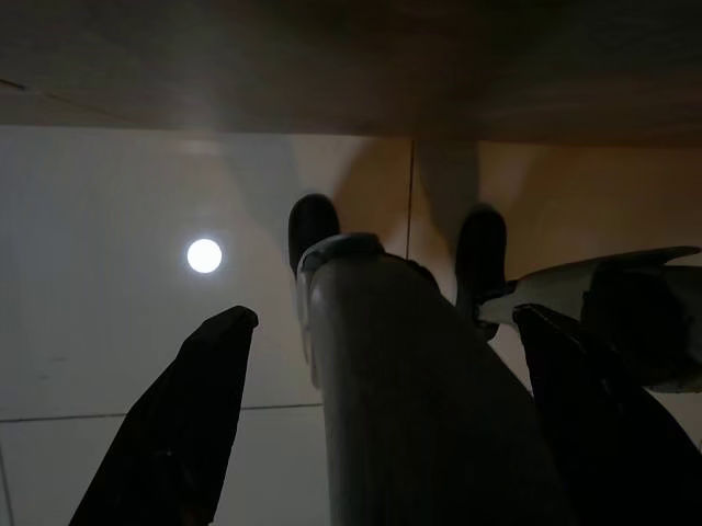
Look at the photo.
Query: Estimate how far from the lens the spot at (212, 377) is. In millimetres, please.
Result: 86 mm
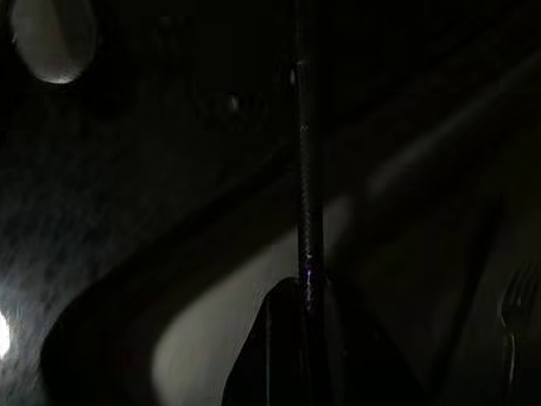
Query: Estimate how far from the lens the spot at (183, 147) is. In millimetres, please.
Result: 151 mm
